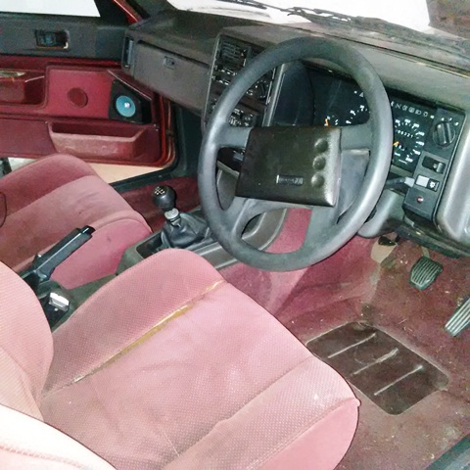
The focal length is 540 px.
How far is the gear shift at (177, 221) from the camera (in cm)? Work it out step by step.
Edge pixels: (168, 185), (168, 248)
True span ≈ 14.2 cm
Apparent span = 248 - 185 = 63 px
Depth = focal length · true span / apparent span = 540 · 14.2 / 63 = 121.7 cm
